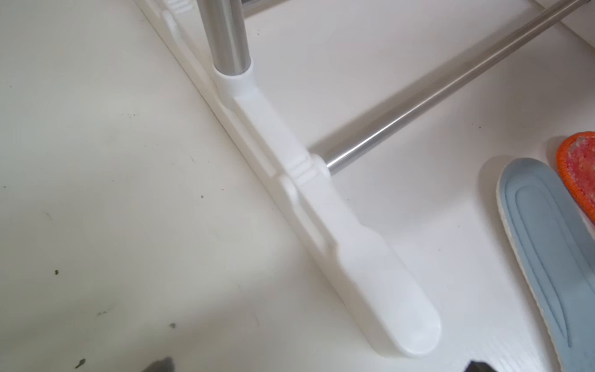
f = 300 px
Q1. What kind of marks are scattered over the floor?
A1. Small dark specks

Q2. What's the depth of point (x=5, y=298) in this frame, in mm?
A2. 189 millimetres

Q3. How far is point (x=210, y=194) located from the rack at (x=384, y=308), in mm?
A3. 140 millimetres

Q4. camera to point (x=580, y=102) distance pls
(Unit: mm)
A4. 271 millimetres

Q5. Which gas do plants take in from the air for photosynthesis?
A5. Carbon dioxide

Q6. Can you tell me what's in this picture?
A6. A white plastic base with metal tubes, seemingly part of a rack, stands on a pale, slightly dirty floor beside a light blue insole-like item and part of an orange-red object.

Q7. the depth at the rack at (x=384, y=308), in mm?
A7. 148 millimetres

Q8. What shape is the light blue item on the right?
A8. It is long and flat with a rounded end, like an insole.

